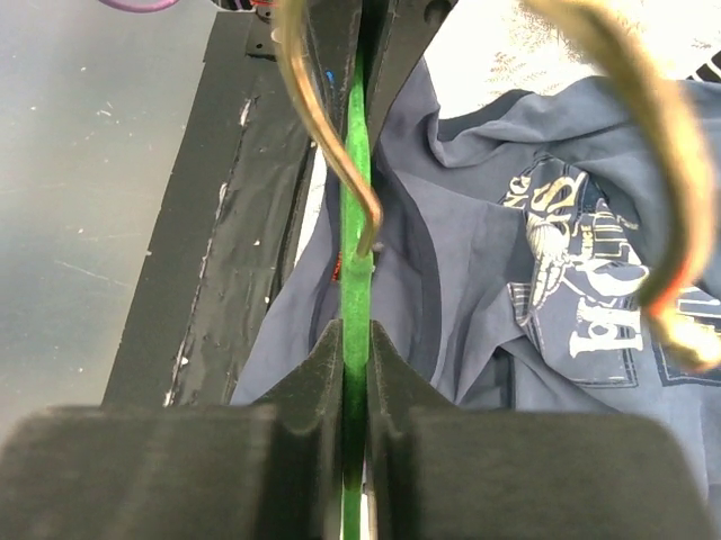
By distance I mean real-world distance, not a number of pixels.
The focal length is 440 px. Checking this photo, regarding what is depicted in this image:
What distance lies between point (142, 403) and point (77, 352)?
76 millimetres

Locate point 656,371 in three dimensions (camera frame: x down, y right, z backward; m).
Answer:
(0.051, 0.155, -0.229)

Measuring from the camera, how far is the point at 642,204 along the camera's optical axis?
0.268 m

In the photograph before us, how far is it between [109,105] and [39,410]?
291 millimetres

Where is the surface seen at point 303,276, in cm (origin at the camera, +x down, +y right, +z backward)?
(0.1, -4.6, -35.6)

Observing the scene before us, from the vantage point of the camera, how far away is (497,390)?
29.8cm

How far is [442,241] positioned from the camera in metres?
0.353

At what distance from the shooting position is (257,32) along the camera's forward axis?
44.0 cm

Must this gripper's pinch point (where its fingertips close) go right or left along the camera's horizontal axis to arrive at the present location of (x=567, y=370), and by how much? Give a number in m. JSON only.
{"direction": "right", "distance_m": 0.120}

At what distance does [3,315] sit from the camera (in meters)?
0.384

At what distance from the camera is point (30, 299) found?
0.385 m

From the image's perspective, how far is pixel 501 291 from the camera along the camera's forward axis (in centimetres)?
28.2

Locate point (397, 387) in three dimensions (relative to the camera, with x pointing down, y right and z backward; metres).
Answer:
(0.022, 0.007, -0.088)

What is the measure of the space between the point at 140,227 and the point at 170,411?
40.6cm

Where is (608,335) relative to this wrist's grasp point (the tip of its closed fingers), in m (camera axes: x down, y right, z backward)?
(0.016, 0.143, -0.102)

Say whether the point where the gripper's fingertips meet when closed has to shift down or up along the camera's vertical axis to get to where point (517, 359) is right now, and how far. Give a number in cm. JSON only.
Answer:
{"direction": "down", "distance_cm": 3.5}

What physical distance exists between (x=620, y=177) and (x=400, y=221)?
0.155m

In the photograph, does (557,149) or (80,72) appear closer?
(557,149)

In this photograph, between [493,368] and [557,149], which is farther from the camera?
[557,149]

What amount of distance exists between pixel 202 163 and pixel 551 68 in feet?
1.082

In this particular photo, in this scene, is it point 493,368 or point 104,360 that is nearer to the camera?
point 493,368

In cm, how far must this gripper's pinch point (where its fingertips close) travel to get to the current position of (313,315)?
20.0

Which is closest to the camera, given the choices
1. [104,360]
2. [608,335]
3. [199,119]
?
[608,335]

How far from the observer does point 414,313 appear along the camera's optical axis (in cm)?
34.4

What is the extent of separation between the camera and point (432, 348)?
331mm

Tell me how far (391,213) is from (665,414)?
22.3 centimetres

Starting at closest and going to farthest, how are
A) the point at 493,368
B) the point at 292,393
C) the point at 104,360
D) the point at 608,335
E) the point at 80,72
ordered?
the point at 292,393 < the point at 608,335 < the point at 493,368 < the point at 104,360 < the point at 80,72
